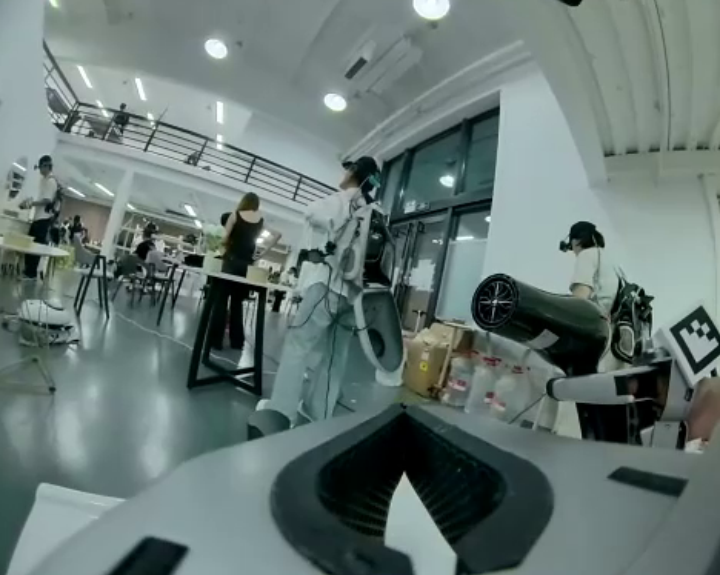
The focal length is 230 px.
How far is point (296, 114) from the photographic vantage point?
5315 mm

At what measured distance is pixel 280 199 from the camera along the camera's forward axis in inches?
219.12

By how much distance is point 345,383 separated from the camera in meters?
2.049

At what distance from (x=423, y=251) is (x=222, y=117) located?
6.664 m

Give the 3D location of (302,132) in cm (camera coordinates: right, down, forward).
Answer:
(-172.0, -426.4, 587.9)

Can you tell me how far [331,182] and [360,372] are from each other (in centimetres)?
550.9

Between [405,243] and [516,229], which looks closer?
[516,229]

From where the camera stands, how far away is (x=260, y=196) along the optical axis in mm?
5321

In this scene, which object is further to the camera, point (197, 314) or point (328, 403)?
point (197, 314)

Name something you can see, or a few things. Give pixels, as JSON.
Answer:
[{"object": "hair dryer", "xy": [539, 308]}]

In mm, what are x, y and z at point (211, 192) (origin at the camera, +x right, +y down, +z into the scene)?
(-3377, -2099, 4772)

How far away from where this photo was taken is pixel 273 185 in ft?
17.828

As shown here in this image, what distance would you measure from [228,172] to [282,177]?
1.325 meters

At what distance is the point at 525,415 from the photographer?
1.358 metres

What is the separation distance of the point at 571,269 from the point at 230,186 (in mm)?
6336

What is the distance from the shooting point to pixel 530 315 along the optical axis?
0.503ft

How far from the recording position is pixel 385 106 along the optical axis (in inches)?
183.21

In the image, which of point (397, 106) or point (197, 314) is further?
point (397, 106)
